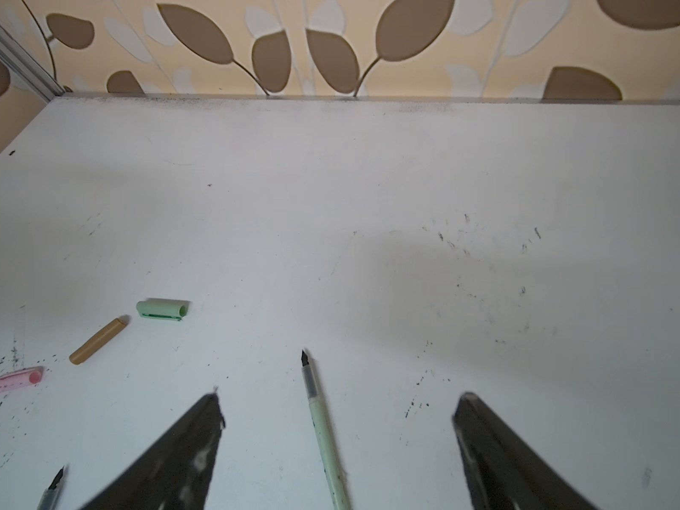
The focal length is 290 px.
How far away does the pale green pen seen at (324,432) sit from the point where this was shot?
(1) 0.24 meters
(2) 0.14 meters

(1)

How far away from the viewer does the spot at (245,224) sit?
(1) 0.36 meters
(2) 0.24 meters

(1)

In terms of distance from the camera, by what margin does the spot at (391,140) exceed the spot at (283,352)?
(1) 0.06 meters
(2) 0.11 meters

(2)

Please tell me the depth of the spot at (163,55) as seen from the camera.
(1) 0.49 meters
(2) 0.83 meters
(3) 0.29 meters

(1)

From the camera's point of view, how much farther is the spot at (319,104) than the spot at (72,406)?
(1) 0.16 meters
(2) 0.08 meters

(1)

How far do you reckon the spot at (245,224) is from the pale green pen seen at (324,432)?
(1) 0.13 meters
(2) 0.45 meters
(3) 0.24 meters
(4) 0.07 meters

(3)

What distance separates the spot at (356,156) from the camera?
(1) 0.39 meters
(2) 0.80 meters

(1)

